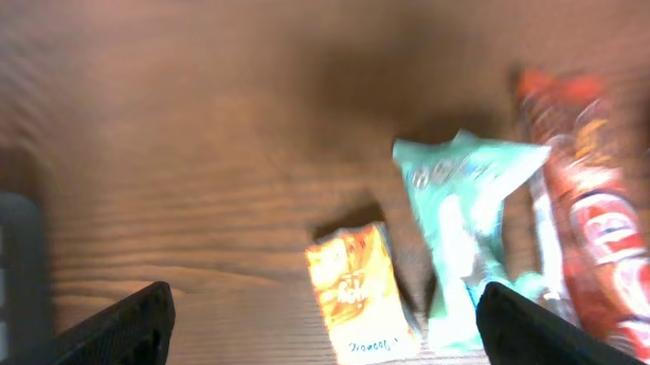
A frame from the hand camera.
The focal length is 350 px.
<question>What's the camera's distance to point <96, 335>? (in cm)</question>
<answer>6.8 centimetres.</answer>
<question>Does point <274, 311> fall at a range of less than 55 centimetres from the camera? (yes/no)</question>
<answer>Yes.</answer>
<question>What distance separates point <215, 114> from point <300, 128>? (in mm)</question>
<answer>68 millimetres.</answer>
